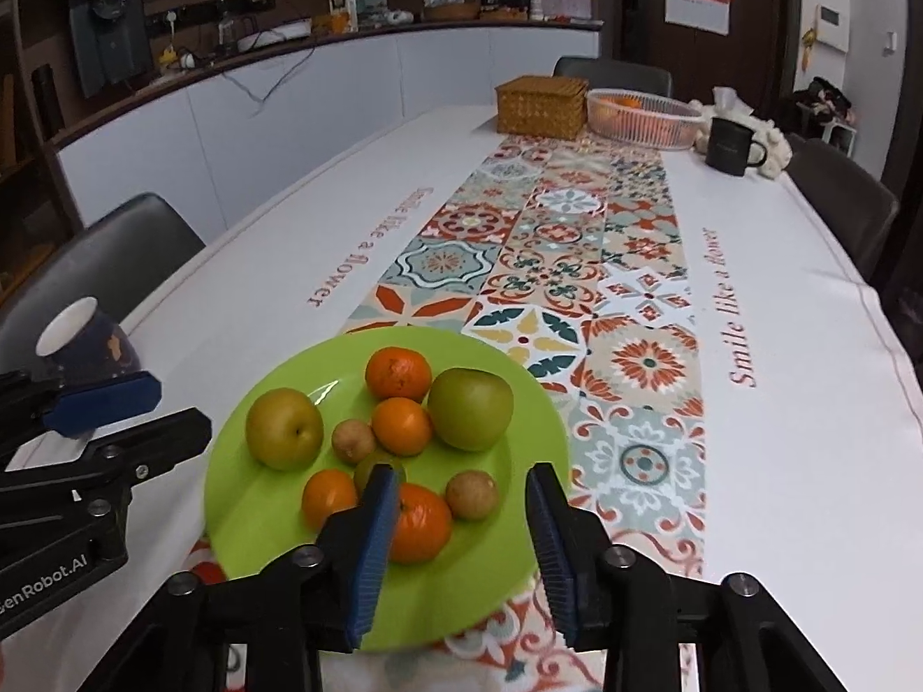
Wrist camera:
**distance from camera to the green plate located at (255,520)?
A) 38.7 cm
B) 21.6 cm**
B) 21.6 cm

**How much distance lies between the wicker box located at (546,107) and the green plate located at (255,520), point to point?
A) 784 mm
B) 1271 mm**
A) 784 mm

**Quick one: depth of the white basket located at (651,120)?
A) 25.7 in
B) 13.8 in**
A) 25.7 in

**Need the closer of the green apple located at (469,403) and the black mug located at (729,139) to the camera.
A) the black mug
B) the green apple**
B) the green apple

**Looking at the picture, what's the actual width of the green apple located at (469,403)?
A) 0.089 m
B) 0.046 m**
B) 0.046 m

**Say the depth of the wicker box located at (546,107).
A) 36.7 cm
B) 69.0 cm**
B) 69.0 cm

